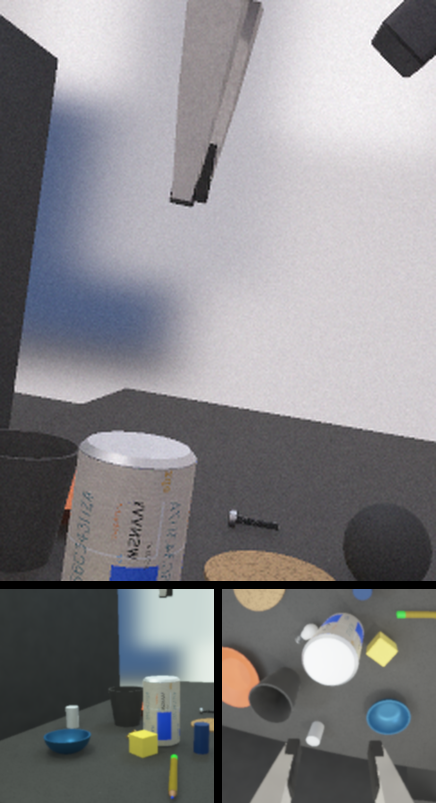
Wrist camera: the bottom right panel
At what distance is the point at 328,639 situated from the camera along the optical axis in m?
0.23

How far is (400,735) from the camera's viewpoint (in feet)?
1.44

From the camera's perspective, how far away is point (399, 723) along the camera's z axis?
401 millimetres

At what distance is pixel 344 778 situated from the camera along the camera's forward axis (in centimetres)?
69.8

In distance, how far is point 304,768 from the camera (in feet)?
2.35

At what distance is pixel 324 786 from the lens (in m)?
0.67

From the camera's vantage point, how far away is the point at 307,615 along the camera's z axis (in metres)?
0.34

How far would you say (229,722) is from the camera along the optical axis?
1.725 feet

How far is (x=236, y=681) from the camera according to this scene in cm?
43.5
